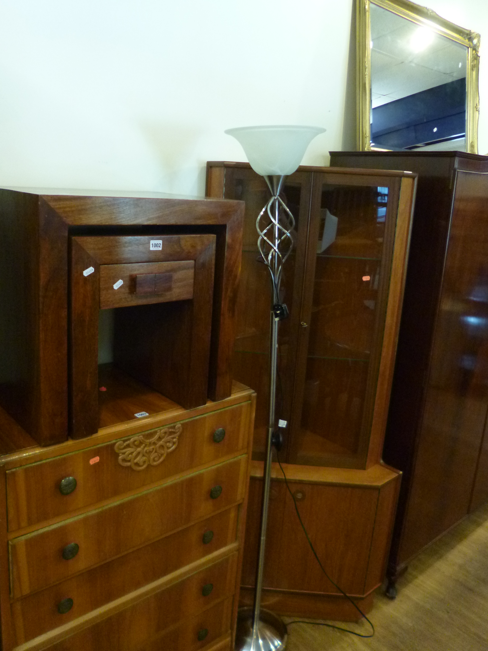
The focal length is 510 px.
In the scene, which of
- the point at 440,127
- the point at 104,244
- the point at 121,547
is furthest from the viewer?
the point at 440,127

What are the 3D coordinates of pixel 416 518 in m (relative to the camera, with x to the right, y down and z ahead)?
(0.68, 0.76, 2.05)

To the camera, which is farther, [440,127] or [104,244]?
[440,127]

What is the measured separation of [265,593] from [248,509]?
1.20 feet

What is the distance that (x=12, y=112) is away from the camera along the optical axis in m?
1.27

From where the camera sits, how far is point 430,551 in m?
2.35

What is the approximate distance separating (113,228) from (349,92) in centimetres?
130

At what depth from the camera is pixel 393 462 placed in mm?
1987

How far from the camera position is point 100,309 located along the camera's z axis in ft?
4.06

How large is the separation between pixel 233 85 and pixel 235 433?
3.69ft

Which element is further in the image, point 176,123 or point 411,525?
point 411,525

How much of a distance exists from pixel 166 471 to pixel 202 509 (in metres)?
0.20

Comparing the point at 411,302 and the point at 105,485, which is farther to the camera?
the point at 411,302

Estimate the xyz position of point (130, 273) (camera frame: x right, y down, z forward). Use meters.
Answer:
(-0.25, -0.11, 1.11)

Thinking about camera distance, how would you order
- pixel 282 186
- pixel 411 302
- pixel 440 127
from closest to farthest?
pixel 282 186 → pixel 411 302 → pixel 440 127

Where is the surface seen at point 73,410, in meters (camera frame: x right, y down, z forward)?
(-0.37, 0.18, 1.10)

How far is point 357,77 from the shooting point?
1967 millimetres

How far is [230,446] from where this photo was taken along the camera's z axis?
144 centimetres

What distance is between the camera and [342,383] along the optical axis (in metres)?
1.87

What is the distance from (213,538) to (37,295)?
90cm

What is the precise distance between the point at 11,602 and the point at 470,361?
1761 millimetres

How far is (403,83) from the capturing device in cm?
209

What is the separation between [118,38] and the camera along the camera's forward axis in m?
1.40
